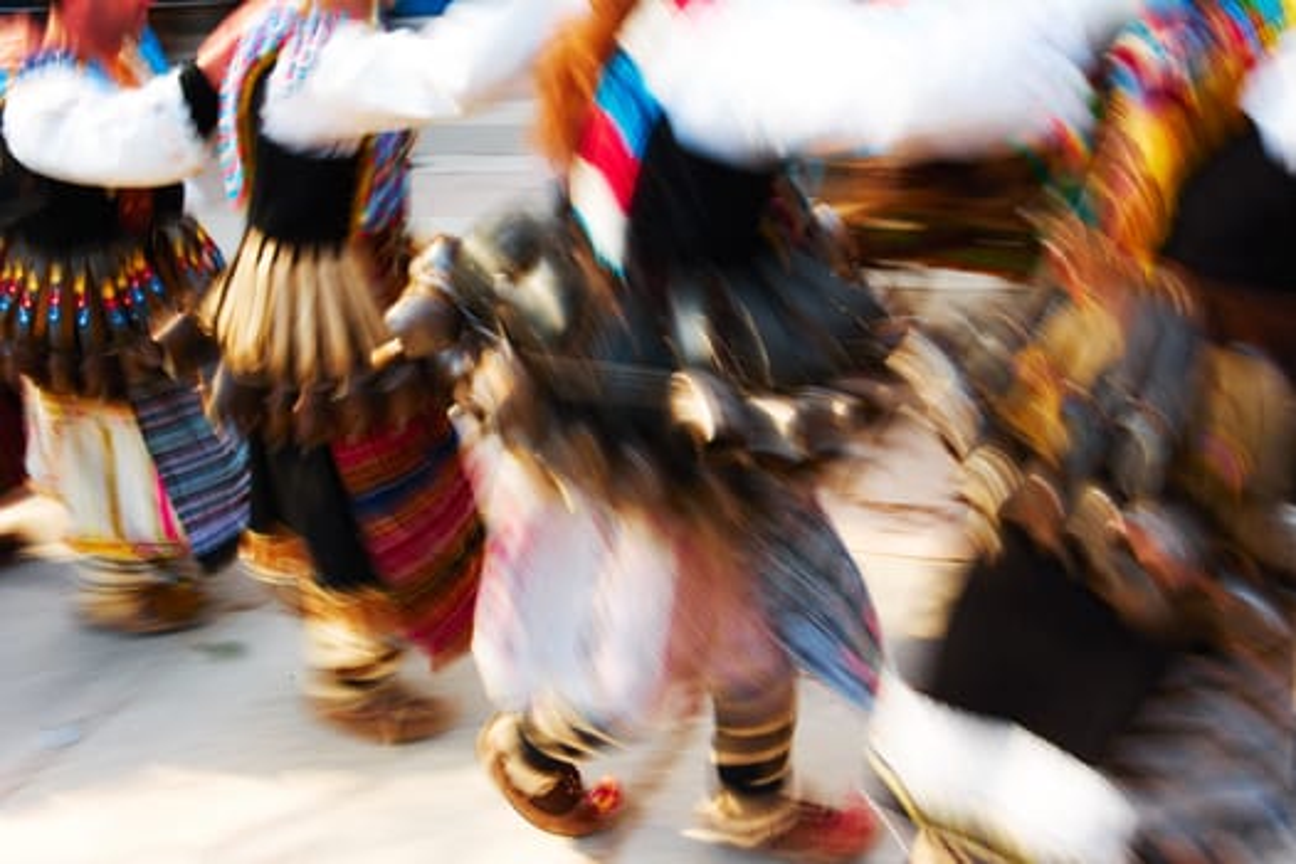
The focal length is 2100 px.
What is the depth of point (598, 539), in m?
3.142
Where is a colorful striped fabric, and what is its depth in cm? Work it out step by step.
Pixel: (418, 527)
Edge pixels: (393, 430), (452, 657)
Span in pixels = √((452 − 393)² + (657 − 430)²) = 235 px
Physical span ≈ 42.0 cm
Distance = focal length × physical span / span in pixels = 2100 × 42.0 / 235 = 375.3 cm
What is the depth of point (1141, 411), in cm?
254.7
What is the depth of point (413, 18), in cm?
339.1
